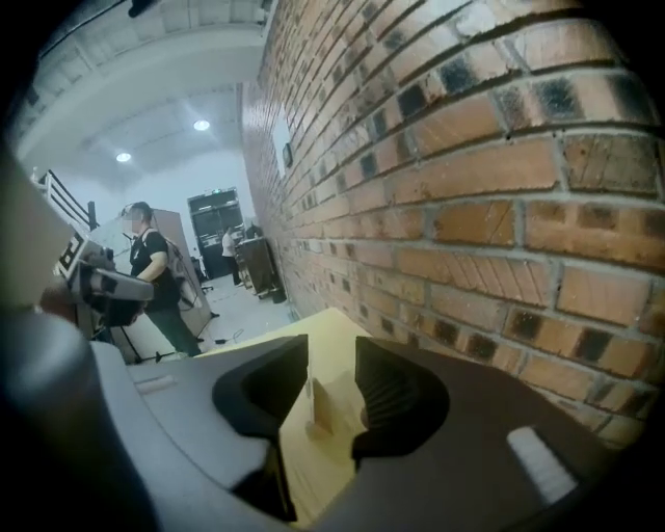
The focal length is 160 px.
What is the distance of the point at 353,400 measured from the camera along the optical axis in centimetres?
26.3

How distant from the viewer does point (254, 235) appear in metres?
3.34

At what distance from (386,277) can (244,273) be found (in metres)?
3.44

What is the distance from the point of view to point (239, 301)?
269.7cm

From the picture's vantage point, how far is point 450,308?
0.21m

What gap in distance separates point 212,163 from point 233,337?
5211 millimetres

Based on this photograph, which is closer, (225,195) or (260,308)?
(260,308)

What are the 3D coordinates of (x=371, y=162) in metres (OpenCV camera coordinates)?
(0.073, -0.187, 0.262)

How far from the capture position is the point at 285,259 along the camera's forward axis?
59.27 inches

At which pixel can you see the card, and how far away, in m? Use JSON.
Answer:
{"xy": [320, 406], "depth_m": 0.259}

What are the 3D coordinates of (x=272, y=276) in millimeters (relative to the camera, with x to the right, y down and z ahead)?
(-1069, 271, 2681)

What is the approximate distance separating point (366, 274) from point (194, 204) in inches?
233.05

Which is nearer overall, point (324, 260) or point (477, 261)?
point (477, 261)

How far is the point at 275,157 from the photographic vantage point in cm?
83.4

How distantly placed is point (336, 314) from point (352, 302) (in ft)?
0.43

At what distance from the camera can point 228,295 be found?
10.066 ft

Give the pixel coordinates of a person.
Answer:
(154, 271)

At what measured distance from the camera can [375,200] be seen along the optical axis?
28.9 cm

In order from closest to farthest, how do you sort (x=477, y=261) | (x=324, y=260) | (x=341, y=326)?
(x=477, y=261), (x=341, y=326), (x=324, y=260)

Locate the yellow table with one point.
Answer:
(312, 484)
